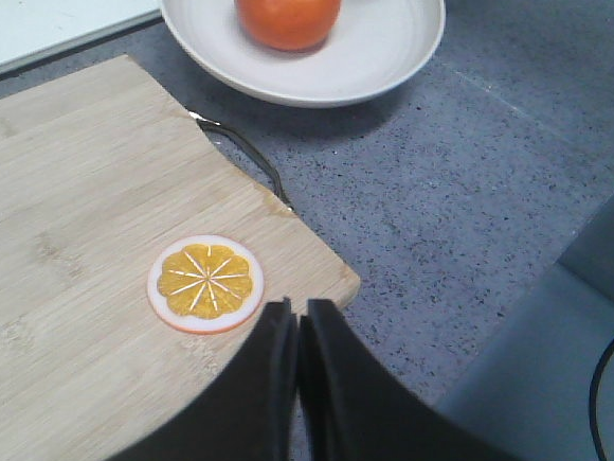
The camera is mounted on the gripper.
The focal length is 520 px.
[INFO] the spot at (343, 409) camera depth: 7.5 centimeters
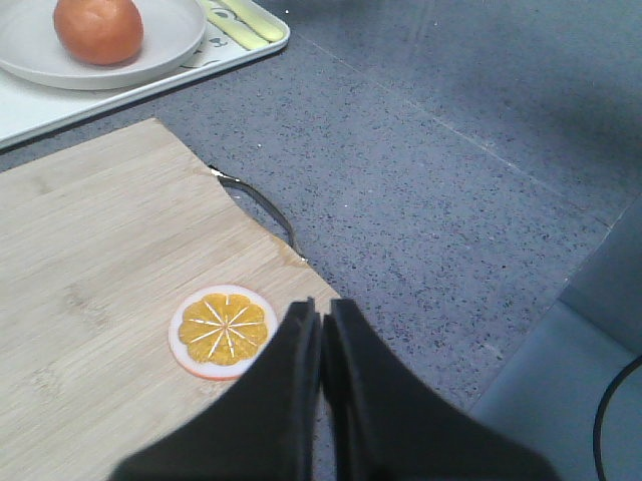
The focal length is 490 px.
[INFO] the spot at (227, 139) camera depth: 40.6 centimeters
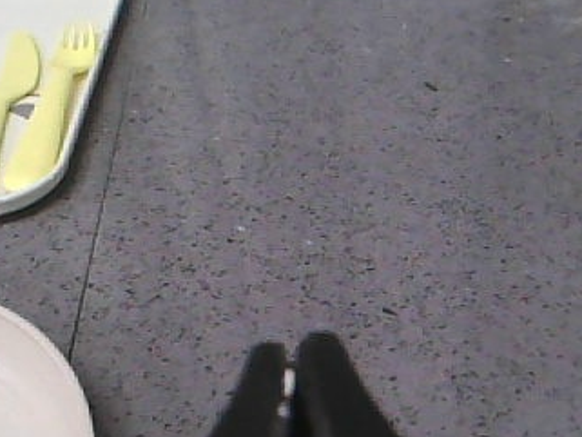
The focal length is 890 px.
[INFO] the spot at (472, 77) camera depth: 50.0 centimeters
